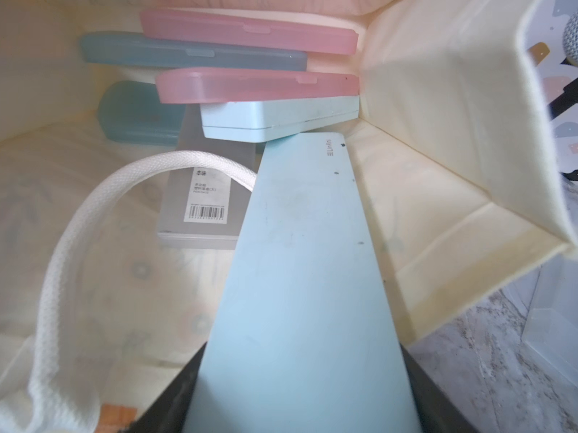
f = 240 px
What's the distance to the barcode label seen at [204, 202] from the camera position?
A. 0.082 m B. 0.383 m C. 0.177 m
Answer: C. 0.177 m
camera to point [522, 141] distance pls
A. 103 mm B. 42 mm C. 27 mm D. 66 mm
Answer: D. 66 mm
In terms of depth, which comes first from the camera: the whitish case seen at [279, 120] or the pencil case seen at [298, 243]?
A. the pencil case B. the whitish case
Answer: A. the pencil case
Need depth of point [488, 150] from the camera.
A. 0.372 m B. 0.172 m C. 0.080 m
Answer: C. 0.080 m
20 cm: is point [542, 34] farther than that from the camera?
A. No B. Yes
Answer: B. Yes
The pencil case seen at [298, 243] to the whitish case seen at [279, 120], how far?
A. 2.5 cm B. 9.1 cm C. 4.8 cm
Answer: B. 9.1 cm
